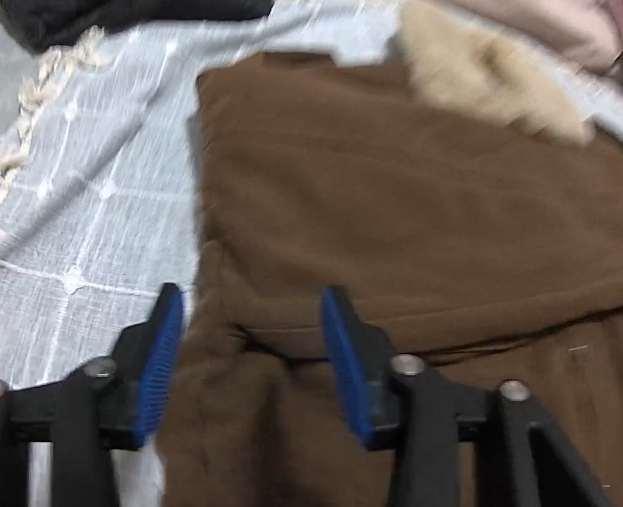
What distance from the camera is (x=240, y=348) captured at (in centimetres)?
16.4

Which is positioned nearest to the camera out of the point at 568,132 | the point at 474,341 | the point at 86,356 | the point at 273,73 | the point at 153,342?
the point at 153,342

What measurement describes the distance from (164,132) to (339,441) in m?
0.23

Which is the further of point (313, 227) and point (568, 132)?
point (568, 132)

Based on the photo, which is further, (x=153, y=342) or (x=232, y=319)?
(x=232, y=319)

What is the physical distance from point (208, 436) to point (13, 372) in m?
0.10

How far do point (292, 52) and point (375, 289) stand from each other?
20.4cm

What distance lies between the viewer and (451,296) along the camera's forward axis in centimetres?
19.8

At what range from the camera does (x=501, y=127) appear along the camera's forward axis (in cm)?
28.6

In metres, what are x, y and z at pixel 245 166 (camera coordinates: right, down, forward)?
(-0.035, -0.047, 0.198)

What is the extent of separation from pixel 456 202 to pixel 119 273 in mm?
206

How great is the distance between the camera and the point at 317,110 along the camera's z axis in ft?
0.72

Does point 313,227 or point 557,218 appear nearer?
point 313,227

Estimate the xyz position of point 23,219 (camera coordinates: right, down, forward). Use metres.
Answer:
(-0.168, -0.015, 0.178)

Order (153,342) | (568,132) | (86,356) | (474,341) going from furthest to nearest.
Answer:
1. (568,132)
2. (474,341)
3. (86,356)
4. (153,342)

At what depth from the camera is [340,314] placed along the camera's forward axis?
9.9 cm

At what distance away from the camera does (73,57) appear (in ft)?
0.83

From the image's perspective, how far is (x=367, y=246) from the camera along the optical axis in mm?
200

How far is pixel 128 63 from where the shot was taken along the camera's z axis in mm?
255

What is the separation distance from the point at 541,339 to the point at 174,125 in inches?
11.65

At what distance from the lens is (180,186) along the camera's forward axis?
0.758 ft

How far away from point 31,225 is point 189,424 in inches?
5.76

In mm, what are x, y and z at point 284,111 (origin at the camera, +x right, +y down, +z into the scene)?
(-15, -84, 215)
